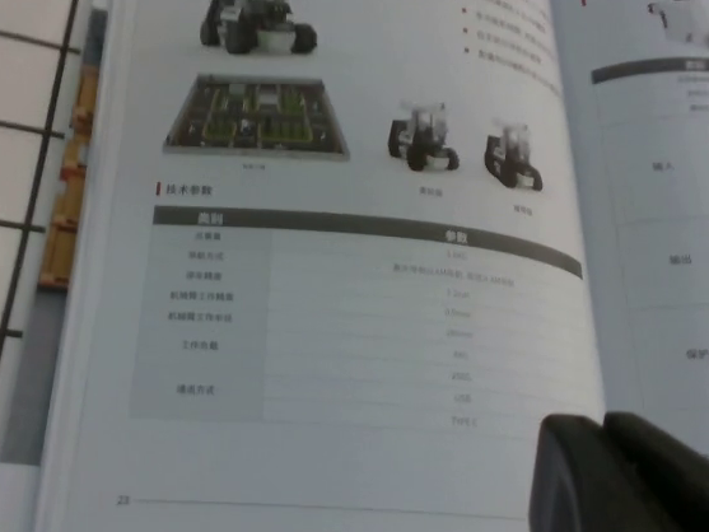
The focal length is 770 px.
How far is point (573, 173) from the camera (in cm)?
37.0
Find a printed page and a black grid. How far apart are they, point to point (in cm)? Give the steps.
Printed page: pixel (343, 327), depth: about 29.9 cm
Black grid: pixel (26, 228), depth: about 29.8 cm
Gap across the image: about 12.8 cm
Depth gap = 29.9 - 29.8 = 0.1 cm
Distance = sqrt(gap across the image^2 + depth gap^2) = sqrt(12.8^2 + 0.1^2) = 12.8 cm
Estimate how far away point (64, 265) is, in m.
0.292
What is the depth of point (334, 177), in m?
0.322
